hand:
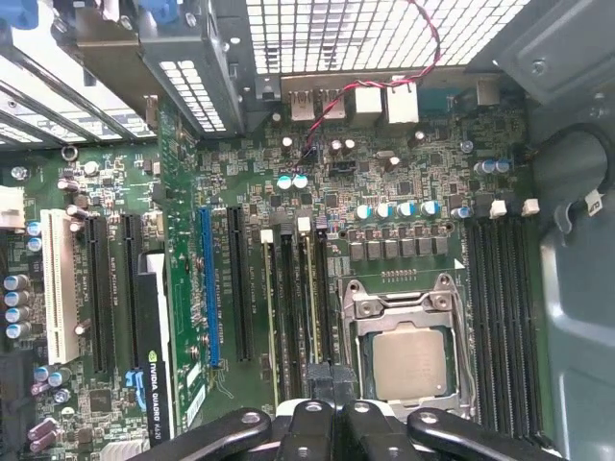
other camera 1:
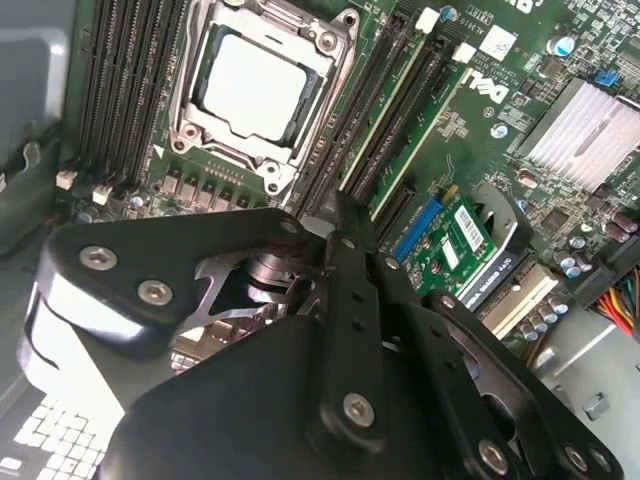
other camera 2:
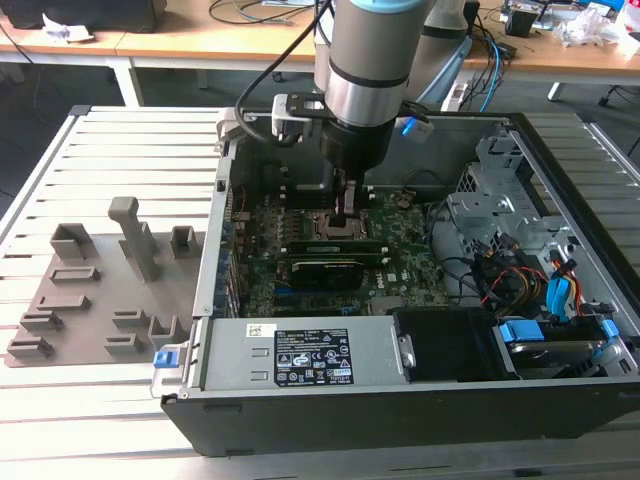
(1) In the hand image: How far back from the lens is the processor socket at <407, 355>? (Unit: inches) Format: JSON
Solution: {"answer_in": 8.8}
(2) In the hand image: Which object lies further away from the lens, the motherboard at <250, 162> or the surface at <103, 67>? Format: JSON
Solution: {"answer": "motherboard at <250, 162>"}
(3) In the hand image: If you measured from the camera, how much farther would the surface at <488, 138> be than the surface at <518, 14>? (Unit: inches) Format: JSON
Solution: {"answer_in": 3.3}
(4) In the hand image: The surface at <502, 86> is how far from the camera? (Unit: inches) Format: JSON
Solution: {"answer_in": 8.9}
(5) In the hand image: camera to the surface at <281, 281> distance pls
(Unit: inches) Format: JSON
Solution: {"answer_in": 8.9}
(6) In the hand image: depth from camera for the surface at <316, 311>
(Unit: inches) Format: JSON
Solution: {"answer_in": 9.0}
